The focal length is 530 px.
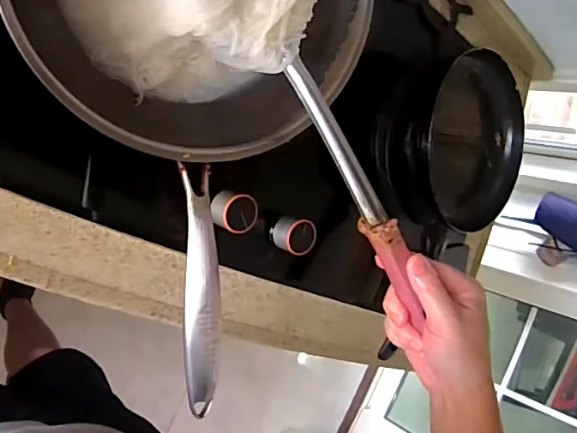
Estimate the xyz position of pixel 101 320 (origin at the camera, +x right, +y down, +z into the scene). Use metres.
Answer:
(-0.471, 0.276, 1.286)

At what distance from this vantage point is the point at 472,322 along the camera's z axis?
39.4cm

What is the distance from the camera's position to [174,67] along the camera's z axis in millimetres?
407

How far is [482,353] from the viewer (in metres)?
0.40

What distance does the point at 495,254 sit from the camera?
165.5cm

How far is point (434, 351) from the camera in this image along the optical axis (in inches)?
15.99

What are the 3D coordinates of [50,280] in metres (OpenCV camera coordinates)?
(-0.225, 0.066, 0.468)

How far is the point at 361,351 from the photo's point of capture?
0.75 metres

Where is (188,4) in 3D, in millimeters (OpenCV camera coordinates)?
(-67, -148, 342)

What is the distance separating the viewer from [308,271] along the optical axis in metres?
0.82

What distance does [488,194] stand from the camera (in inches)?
28.74

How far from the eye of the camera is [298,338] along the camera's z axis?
0.68 m
